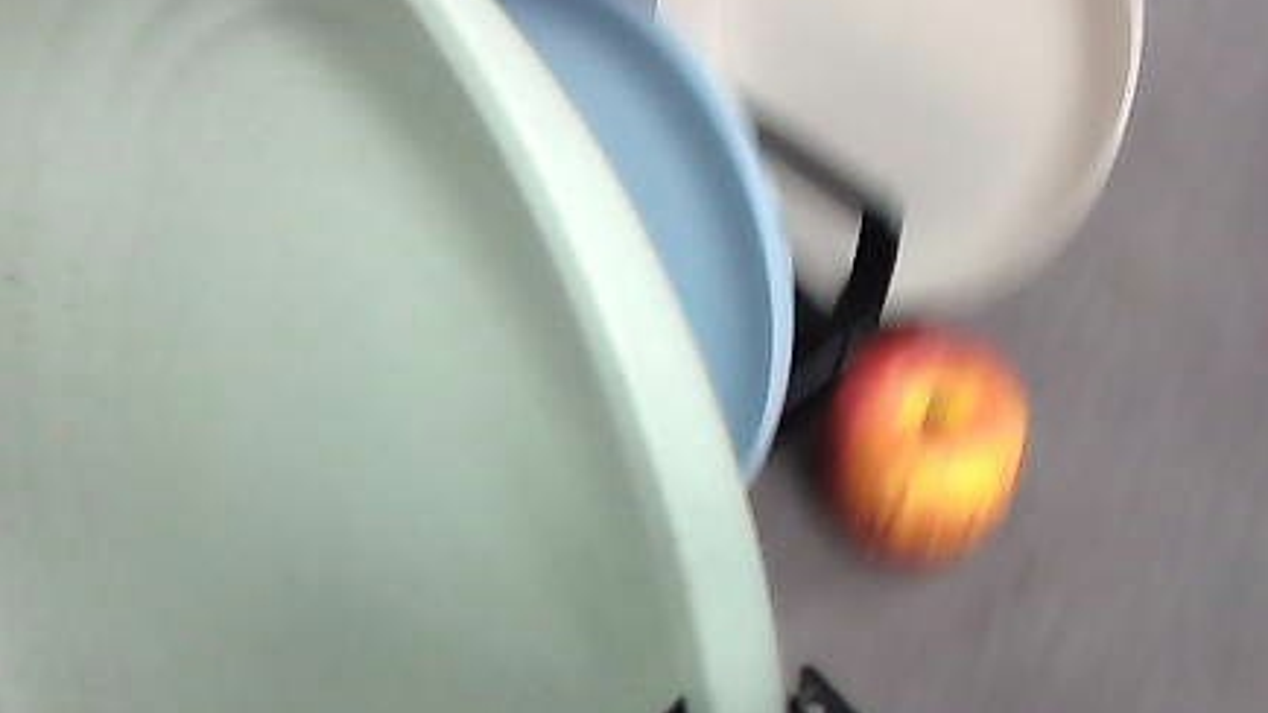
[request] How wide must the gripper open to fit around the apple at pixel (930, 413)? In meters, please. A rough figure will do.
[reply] about 0.06 meters
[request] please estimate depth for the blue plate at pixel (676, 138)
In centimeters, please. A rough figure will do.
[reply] about 38 centimeters
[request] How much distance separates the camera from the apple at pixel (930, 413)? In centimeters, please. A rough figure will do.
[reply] about 43 centimeters
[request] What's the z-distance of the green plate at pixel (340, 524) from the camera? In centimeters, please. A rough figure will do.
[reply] about 17 centimeters
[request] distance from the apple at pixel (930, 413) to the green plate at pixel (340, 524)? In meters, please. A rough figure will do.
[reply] about 0.28 meters
